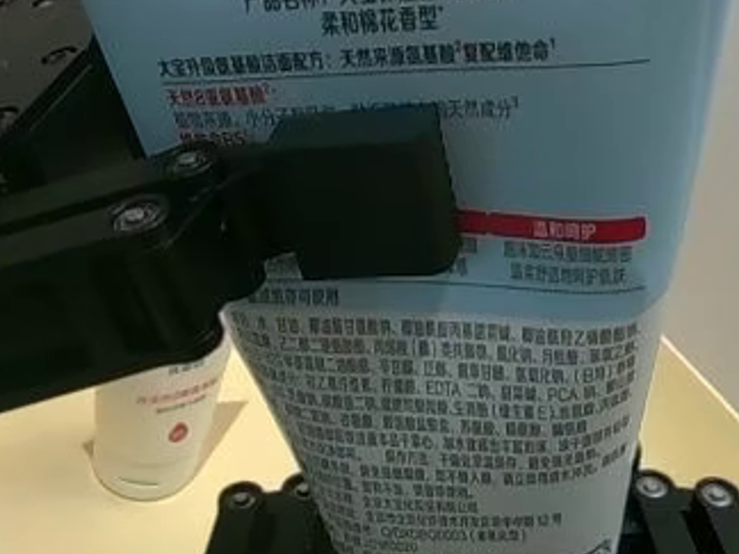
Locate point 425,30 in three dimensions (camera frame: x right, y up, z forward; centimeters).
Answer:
(0.6, 2.4, 8.8)

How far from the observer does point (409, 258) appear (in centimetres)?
9.8

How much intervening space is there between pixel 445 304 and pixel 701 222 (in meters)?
0.378

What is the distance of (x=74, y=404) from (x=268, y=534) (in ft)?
1.067

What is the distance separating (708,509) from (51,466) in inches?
13.42

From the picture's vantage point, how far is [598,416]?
0.112m

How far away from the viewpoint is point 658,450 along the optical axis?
476 millimetres

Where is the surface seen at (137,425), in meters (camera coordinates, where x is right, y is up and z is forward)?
(-0.096, -0.061, 0.380)

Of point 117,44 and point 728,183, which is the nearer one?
point 117,44

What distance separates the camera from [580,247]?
0.322 feet

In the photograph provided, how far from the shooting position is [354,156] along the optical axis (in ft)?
0.298

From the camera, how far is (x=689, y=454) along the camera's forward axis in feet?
1.503

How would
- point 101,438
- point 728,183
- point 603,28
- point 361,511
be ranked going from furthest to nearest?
point 728,183
point 101,438
point 361,511
point 603,28

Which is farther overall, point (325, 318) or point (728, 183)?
point (728, 183)

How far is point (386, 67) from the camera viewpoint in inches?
3.58

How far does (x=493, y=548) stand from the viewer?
0.129 meters

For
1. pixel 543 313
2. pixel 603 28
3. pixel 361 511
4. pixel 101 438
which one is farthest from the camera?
pixel 101 438

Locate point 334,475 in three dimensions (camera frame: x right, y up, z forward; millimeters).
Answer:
(-5, -28, 128)

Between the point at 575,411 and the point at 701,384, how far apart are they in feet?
1.219

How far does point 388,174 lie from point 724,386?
1.321 ft

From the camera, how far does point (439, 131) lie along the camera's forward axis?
91 mm
